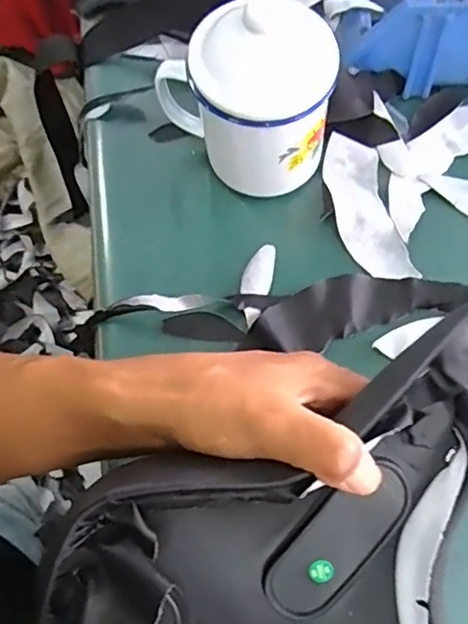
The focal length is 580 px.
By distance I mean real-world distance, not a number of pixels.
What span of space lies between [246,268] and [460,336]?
180mm

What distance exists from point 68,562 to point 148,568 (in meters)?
0.034

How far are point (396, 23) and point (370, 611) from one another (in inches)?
13.92

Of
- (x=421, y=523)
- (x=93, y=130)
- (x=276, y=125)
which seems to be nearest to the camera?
(x=421, y=523)

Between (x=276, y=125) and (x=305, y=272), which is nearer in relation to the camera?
(x=276, y=125)

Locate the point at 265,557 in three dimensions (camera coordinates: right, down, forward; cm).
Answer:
(1.3, 10.2, 23.3)

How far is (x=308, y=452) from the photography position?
0.689 feet

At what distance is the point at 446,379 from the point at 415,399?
16 mm

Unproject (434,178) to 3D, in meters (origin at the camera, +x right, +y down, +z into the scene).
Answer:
(0.141, -0.093, 0.406)

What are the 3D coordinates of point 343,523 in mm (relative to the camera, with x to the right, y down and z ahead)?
(45, 88, 231)

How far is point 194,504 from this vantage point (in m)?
0.226

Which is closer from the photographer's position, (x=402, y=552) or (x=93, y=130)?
(x=402, y=552)

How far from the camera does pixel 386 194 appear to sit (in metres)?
0.400

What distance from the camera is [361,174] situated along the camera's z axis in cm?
40.7

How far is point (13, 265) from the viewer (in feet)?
2.981

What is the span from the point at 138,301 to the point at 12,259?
60.9cm

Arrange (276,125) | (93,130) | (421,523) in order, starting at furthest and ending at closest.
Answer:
(93,130), (276,125), (421,523)

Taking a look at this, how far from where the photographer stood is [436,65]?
41.1 centimetres

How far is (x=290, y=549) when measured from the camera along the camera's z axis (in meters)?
0.233

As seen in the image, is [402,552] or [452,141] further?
[452,141]

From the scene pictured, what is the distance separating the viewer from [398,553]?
22.7 cm

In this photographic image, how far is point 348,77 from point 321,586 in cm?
32.8

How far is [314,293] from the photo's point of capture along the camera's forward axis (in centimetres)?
37.1
